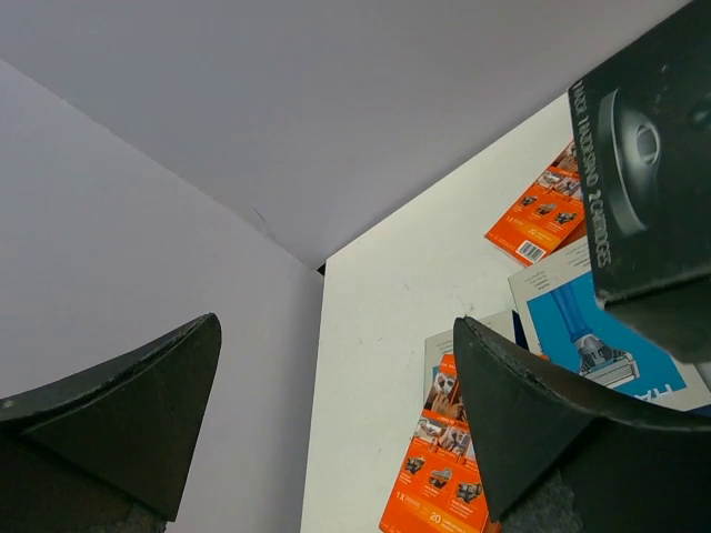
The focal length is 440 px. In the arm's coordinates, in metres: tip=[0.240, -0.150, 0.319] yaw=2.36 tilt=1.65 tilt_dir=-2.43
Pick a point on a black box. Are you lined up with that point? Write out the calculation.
Black box: at (640, 110)
Spot straight below the gripper: (644, 527)
Error right in the image ≈ 0.110 m
Error up in the image ≈ 0.043 m
Image right, in the arm's axes = (cos(yaw), sin(yaw)) = (cos(2.36), sin(2.36)) = (-0.710, 0.704)
Image up, in the arm's axes = (-sin(yaw), cos(yaw)) = (-0.704, -0.710)
Move = error right * image right + error up * image up = 0.110 * (-0.710, 0.704) + 0.043 * (-0.704, -0.710) = (-0.108, 0.047) m
Target = tip + move = (0.240, -0.150) + (-0.108, 0.047) = (0.132, -0.103) m
Distance to move = sqrt((-0.108)^2 + 0.047^2) = 0.118 m
Lined up (within 0.02 m)? 0.118 >= 0.02, so no
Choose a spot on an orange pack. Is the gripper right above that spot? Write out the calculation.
Orange pack: at (438, 491)
Spot straight below the gripper: (644, 527)
Error right in the image ≈ -0.131 m
Error up in the image ≈ 0.038 m
Image right, in the arm's axes = (cos(yaw), sin(yaw)) = (cos(2.36), sin(2.36)) = (-0.710, 0.704)
Image up, in the arm's axes = (-sin(yaw), cos(yaw)) = (-0.704, -0.710)
Move = error right * image right + error up * image up = -0.131 * (-0.710, 0.704) + 0.038 * (-0.704, -0.710) = (0.066, -0.119) m
Target = tip + move = (0.240, -0.150) + (0.066, -0.119) = (0.306, -0.269) m
Distance to move = sqrt(0.066^2 + (-0.119)^2) = 0.136 m
Lined up (within 0.02 m)? 0.136 >= 0.02, so no
